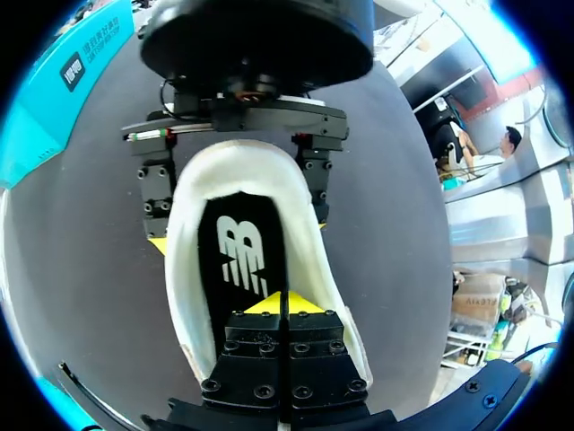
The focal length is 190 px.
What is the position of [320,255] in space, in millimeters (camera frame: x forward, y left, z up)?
(91, -17, -17)

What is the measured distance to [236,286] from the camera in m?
0.121

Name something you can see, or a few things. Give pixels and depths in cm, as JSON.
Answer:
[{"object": "black insole", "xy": [243, 256], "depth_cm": 12.4}]

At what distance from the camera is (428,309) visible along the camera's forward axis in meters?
0.229

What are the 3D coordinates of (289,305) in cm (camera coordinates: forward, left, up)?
(9.6, -0.2, -4.6)

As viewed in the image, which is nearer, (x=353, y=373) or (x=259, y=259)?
(x=353, y=373)

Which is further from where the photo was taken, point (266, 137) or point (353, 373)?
point (266, 137)

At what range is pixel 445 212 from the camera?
0.281 meters

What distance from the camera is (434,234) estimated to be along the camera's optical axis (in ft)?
0.839

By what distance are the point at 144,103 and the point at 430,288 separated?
503 mm

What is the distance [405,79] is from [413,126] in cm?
153.9

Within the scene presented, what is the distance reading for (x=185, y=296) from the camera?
82mm

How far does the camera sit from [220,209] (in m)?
0.121

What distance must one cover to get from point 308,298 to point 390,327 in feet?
0.629

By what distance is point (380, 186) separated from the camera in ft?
0.745

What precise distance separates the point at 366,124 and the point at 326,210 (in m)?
0.204

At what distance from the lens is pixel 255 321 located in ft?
0.261
